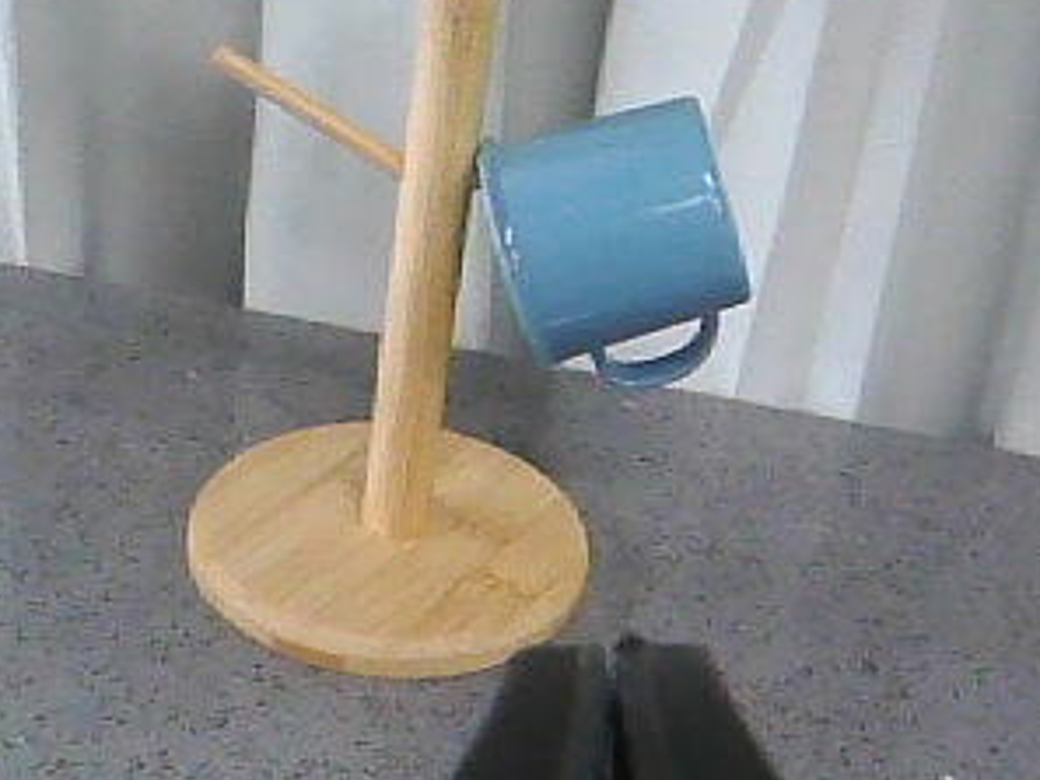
If I drew a straight line from the wooden mug tree at pixel (x=386, y=543) to the blue mug at pixel (x=611, y=218), how long would it be? -> About 0.141 m
Before the grasp: does the blue mug fit within a 0.04 m grip aperture? -> Nope
Camera distance of the wooden mug tree? -> About 0.557 m
